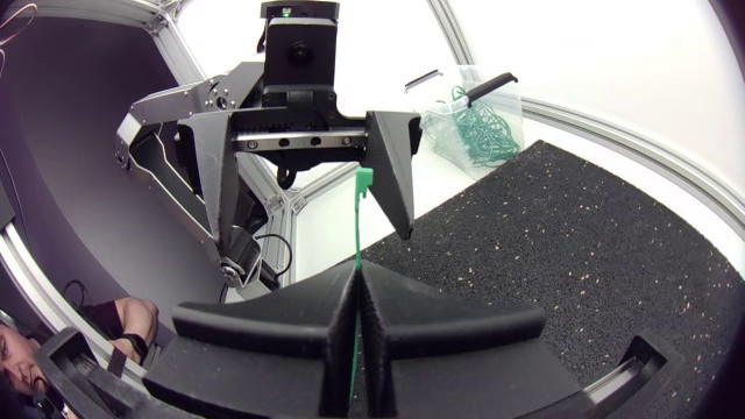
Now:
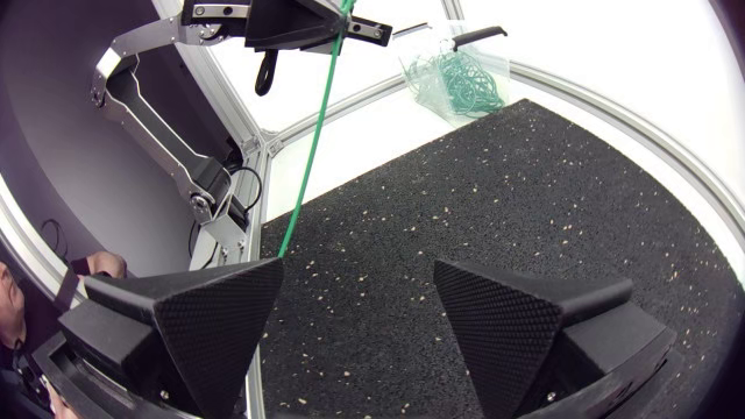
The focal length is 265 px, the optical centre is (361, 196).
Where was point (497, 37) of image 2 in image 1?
[508, 84]
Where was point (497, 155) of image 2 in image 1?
[516, 208]
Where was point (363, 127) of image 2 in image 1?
hidden
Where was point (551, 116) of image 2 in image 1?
[565, 157]
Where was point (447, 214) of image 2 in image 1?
[471, 275]
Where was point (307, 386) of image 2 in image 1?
out of view
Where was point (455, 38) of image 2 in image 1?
[468, 93]
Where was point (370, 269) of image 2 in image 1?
hidden
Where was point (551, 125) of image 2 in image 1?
[566, 167]
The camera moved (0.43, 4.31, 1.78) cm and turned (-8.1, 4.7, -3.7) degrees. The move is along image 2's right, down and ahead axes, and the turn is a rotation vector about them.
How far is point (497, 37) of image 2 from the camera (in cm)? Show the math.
Match in image 1: (508, 84)
Lens distortion: too large to triangulate
Estimated depth ≈ 35.4 cm
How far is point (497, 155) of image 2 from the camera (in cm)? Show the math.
Match in image 1: (516, 208)
Lens distortion: too large to triangulate
Estimated depth ≈ 36.5 cm
